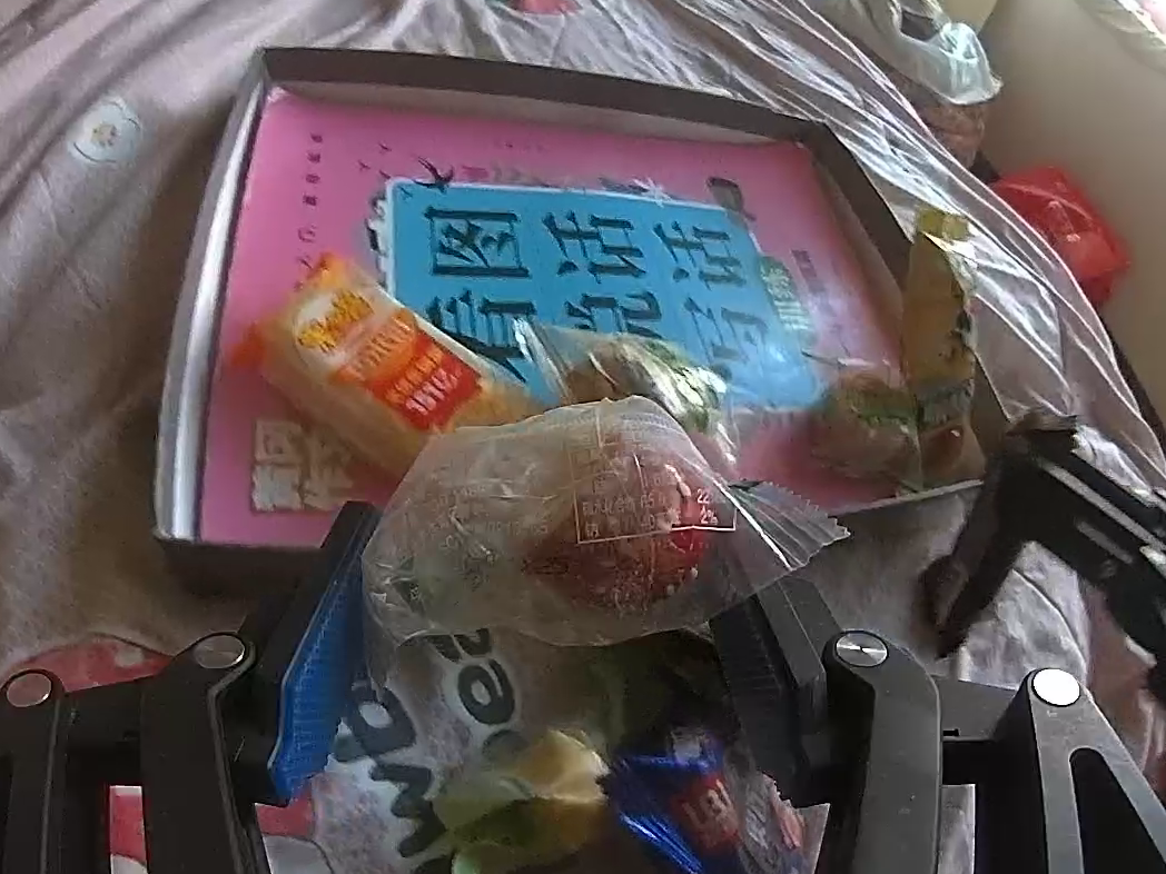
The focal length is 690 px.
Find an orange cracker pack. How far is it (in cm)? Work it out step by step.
Position in the image: (373, 364)
Endpoints: (336, 443), (432, 326)
Span in the image = sqrt((432 - 336)^2 + (443 - 326)^2) = 151 px
Real span ≈ 4.4 cm
Distance = focal length * real span / span in the image = 690 * 4.4 / 151 = 20.1 cm
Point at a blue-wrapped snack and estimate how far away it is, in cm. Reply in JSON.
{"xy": [718, 825], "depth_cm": 12.5}
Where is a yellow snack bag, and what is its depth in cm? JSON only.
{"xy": [940, 336], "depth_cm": 22.9}
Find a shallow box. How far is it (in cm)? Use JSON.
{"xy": [206, 303], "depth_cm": 20.4}
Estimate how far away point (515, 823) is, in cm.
13.4
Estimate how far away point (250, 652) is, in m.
0.074
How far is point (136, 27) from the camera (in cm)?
29.2
